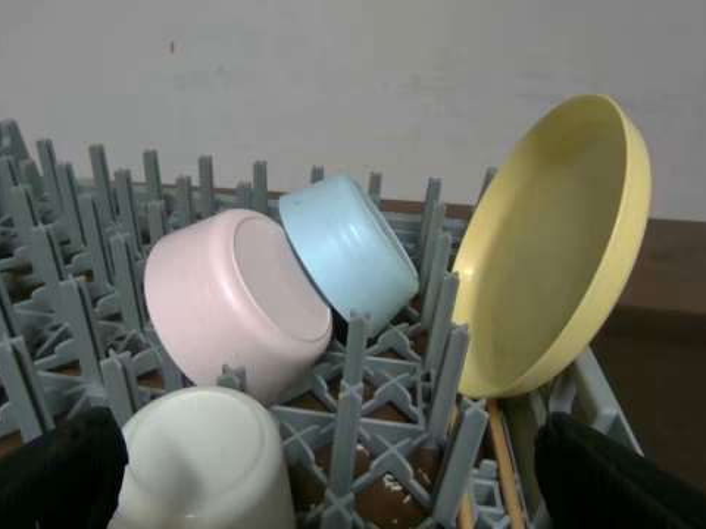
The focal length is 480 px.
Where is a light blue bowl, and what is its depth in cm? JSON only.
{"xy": [347, 247], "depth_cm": 28.8}
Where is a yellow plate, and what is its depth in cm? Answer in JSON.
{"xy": [547, 254], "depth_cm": 29.0}
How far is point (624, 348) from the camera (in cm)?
38.1
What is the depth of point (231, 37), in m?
0.526
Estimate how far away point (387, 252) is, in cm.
29.0
